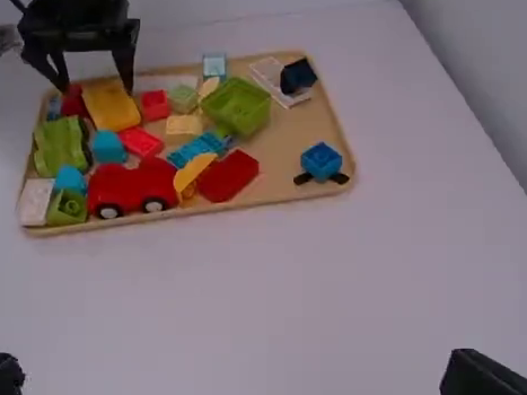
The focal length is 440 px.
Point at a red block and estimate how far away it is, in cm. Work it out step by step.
Position in the image: (228, 175)
Edge pixels: (206, 198), (248, 155)
Size in the image = √((248 − 206)² + (198 − 155)²) = 60 px
Physical size ≈ 6.6 cm
Distance from the camera = focal length × physical size ÷ size in the image = 440 × 6.6 ÷ 60 = 48.4 cm
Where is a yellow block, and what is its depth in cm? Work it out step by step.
Position in the image: (113, 112)
Edge pixels: (89, 112), (130, 97)
Size in the image = √((130 − 89)² + (112 − 97)²) = 44 px
Physical size ≈ 5.5 cm
Distance from the camera = focal length × physical size ÷ size in the image = 440 × 5.5 ÷ 44 = 55.0 cm
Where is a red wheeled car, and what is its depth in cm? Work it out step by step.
Position in the image: (121, 191)
Edge pixels: (88, 194), (172, 181)
Size in the image = √((172 − 88)² + (194 − 181)²) = 85 px
Physical size ≈ 8.9 cm
Distance from the camera = focal length × physical size ÷ size in the image = 440 × 8.9 ÷ 85 = 46.1 cm
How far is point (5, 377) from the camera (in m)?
0.089
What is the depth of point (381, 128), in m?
0.537
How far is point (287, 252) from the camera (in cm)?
43.8
